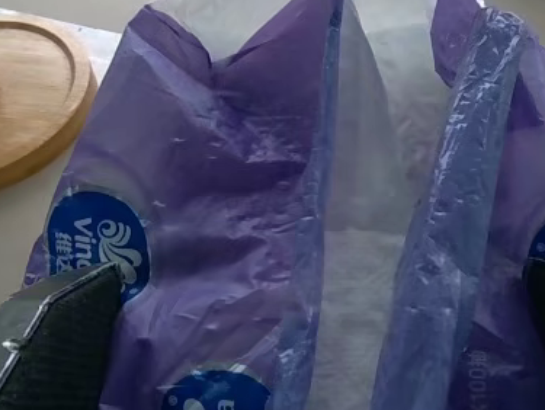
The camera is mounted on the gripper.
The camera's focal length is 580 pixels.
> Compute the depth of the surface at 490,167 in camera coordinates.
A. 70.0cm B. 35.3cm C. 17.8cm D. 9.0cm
D
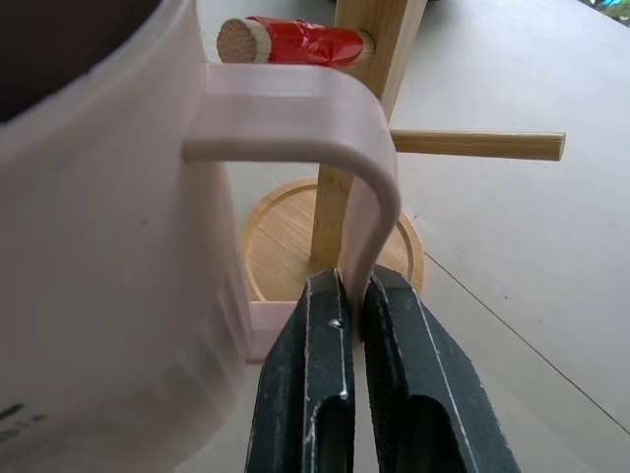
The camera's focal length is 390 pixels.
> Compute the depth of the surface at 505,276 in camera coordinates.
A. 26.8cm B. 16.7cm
A
